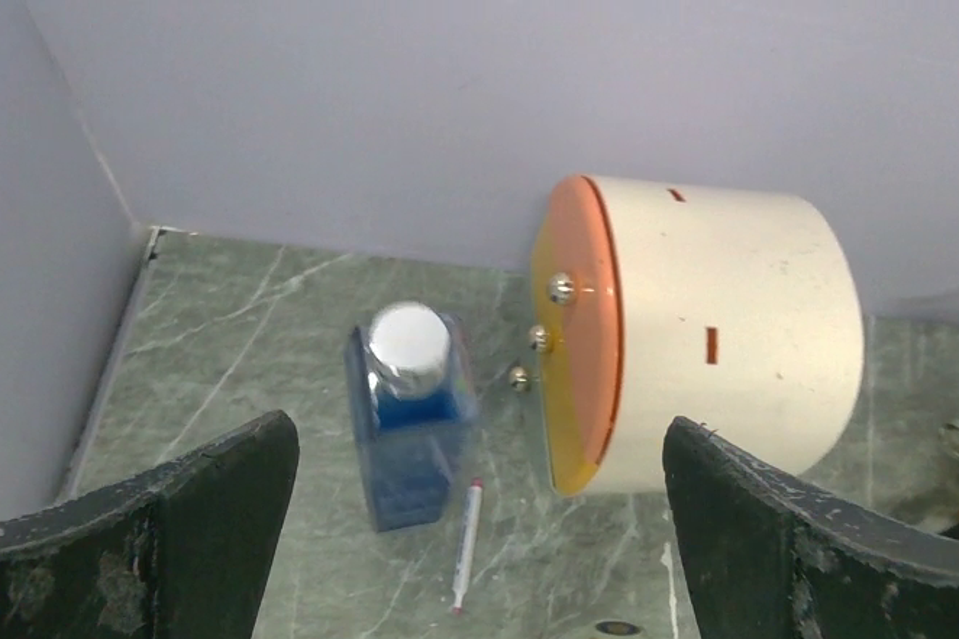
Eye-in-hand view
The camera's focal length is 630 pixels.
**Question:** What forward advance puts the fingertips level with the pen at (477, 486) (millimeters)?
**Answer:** approximately 176 mm

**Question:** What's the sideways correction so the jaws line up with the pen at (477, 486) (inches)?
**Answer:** left 0.7 in

